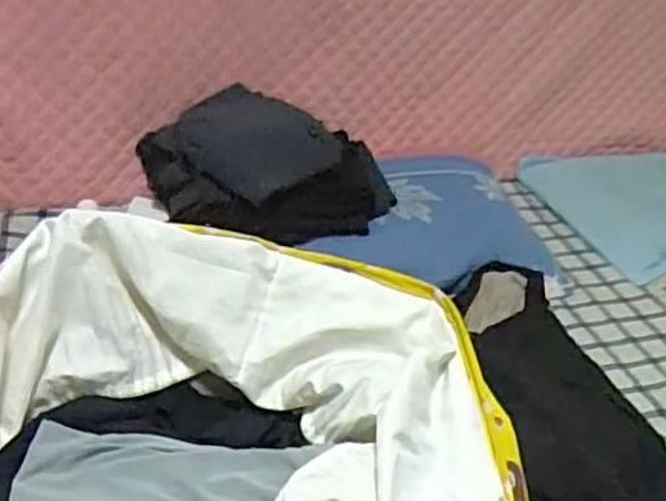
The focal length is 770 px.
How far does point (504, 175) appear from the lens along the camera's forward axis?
185.4 cm

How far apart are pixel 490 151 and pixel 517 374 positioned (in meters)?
0.762

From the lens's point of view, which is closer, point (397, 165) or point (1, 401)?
point (1, 401)

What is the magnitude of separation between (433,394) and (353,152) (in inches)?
30.55

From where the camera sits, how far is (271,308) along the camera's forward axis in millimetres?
781

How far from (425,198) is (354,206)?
0.541 ft

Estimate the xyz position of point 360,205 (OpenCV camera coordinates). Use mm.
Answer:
(51, -84, 1442)

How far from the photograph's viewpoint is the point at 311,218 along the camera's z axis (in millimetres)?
1448

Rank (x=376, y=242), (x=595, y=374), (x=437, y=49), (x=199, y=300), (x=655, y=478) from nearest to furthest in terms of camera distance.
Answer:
(x=199, y=300), (x=655, y=478), (x=595, y=374), (x=376, y=242), (x=437, y=49)

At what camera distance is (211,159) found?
4.642ft

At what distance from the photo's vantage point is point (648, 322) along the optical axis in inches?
57.40

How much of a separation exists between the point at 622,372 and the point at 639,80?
88.9cm

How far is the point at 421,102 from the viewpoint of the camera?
1.718m

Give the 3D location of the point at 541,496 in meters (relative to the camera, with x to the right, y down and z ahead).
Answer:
(0.279, 0.329, 1.026)

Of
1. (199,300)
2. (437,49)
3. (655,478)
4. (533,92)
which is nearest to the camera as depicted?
(199,300)

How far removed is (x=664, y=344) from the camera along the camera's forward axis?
1407mm

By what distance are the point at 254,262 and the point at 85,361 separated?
0.187m

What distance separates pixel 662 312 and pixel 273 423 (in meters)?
0.996

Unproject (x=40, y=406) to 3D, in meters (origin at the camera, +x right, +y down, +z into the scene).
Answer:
(-0.274, 0.146, 0.721)

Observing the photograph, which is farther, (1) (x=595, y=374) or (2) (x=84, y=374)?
(1) (x=595, y=374)

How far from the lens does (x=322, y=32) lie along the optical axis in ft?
4.833

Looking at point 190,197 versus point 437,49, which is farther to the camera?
point 437,49

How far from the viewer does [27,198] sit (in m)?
1.475
